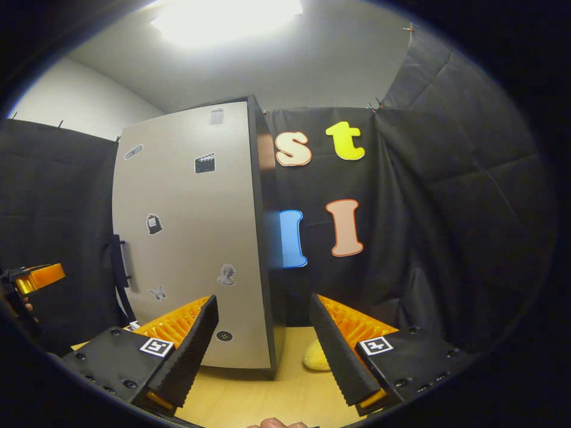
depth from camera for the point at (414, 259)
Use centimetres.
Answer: Around 80.7 cm
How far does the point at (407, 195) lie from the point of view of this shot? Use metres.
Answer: Around 0.843 m
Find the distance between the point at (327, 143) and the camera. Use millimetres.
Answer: Around 1006 mm
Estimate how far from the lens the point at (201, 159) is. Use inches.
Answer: Around 14.0 in
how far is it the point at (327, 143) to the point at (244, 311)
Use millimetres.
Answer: Around 1008 mm
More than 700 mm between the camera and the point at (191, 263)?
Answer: No
